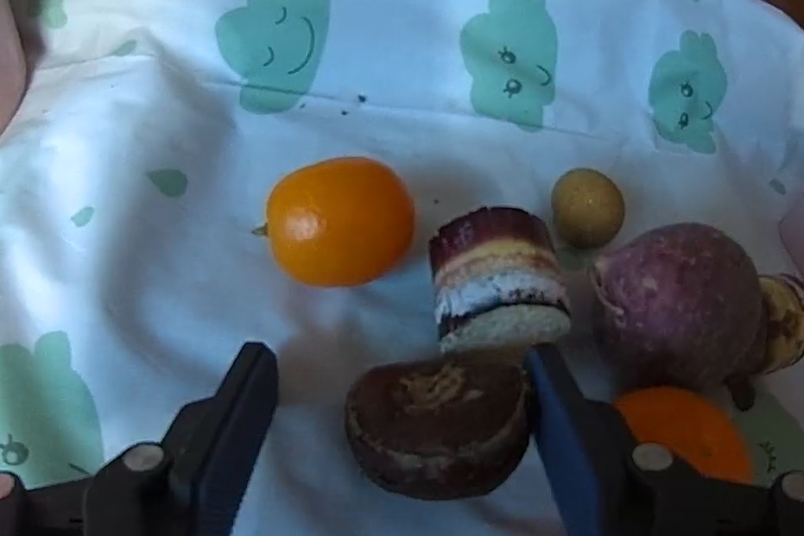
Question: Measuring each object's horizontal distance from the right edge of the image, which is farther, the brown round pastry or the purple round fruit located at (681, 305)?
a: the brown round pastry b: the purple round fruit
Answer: a

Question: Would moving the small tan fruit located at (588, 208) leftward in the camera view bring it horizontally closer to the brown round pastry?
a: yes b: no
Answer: a

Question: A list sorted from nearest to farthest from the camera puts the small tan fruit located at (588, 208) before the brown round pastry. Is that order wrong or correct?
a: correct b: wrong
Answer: b

